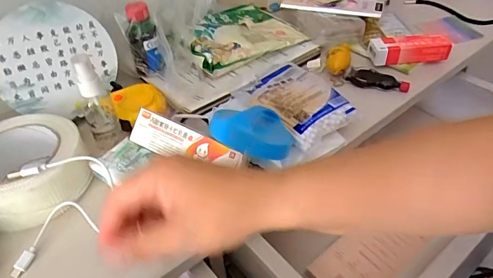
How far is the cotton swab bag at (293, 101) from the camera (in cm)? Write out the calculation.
Opposite edges: (265, 74), (331, 132)
Actual span ≈ 11.0 cm
Span in the image = √((331 − 265)² + (132 − 74)²) = 88 px
Focal length ≈ 390 px
Depth = focal length × actual span / span in the image = 390 × 11.0 / 88 = 48.8 cm
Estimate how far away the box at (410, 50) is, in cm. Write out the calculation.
Opposite edges: (367, 51), (453, 46)
Actual span ≈ 12.3 cm
Span in the image = √((453 − 367)² + (51 − 46)²) = 86 px
Depth = focal length × actual span / span in the image = 390 × 12.3 / 86 = 55.8 cm
